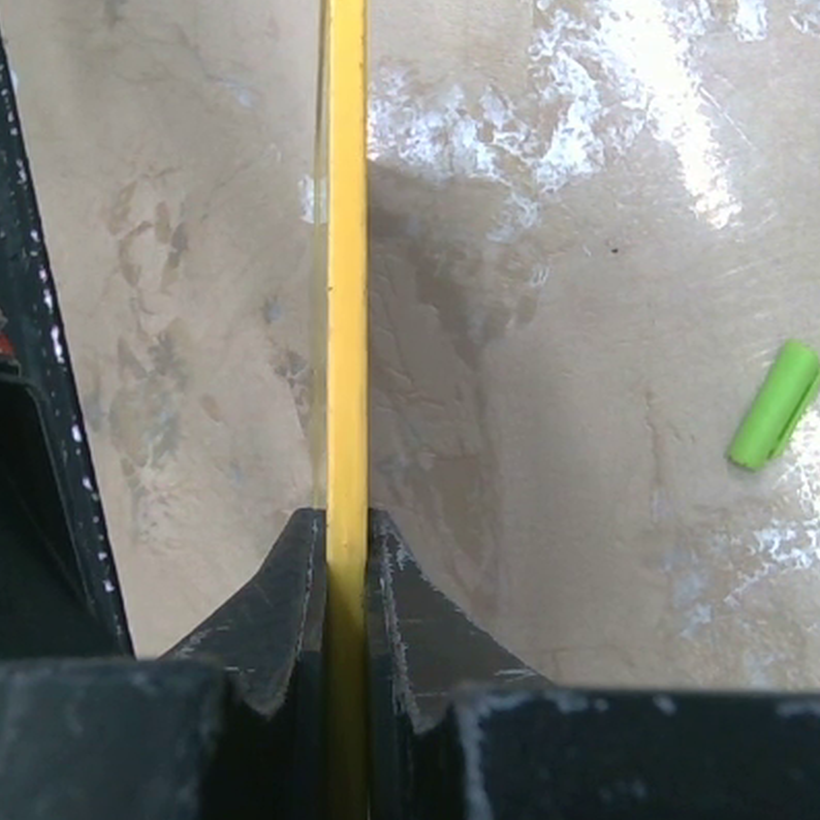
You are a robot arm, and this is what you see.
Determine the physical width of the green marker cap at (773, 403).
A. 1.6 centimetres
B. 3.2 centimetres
A
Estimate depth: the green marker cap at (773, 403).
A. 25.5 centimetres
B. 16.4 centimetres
A
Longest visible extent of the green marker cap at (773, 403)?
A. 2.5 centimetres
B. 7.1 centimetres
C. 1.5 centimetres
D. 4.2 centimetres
D
